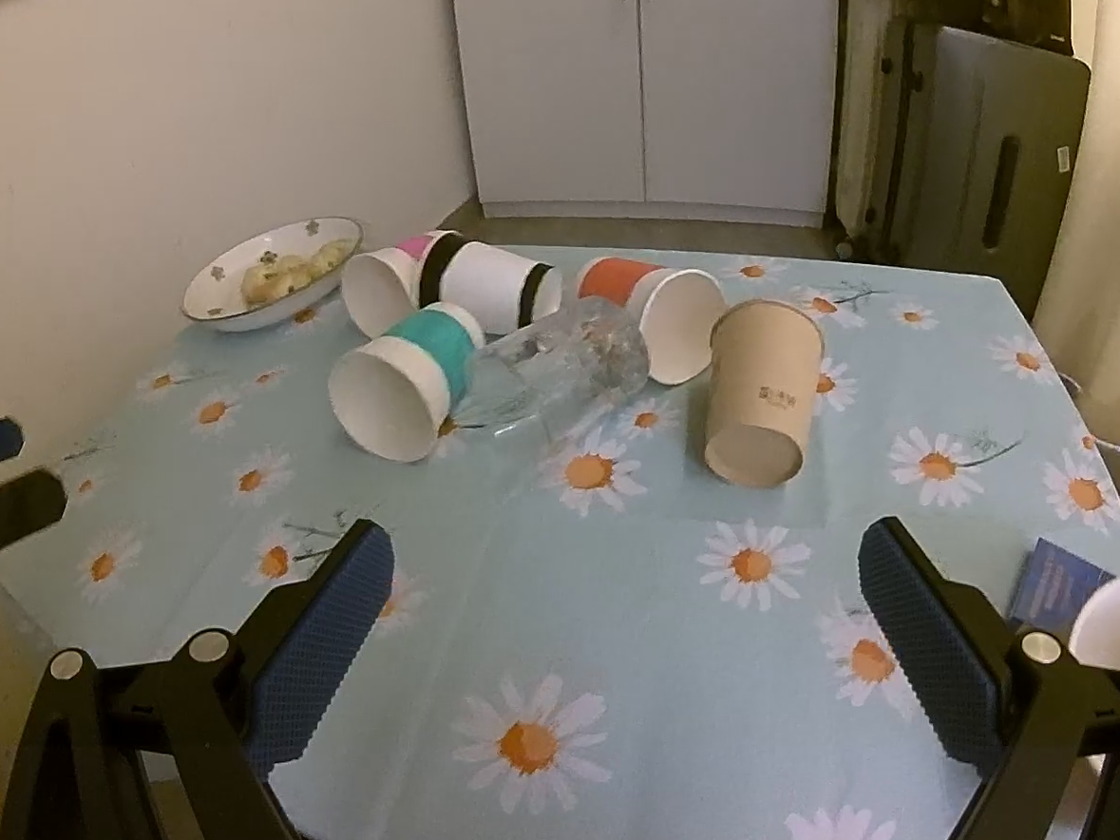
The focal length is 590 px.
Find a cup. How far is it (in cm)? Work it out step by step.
Position in the image: (768, 346)
Edges: (758, 487), (770, 299)
Size in the image = √((770 − 758)² + (487 − 299)²) = 188 px
True size ≈ 10.5 cm
Distance = focal length × true size / size in the image = 590 × 10.5 / 188 = 33.0 cm
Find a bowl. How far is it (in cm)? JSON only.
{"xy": [304, 238], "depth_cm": 57.4}
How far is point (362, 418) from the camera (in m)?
0.326
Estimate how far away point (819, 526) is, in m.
0.280
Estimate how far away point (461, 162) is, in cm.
159.4
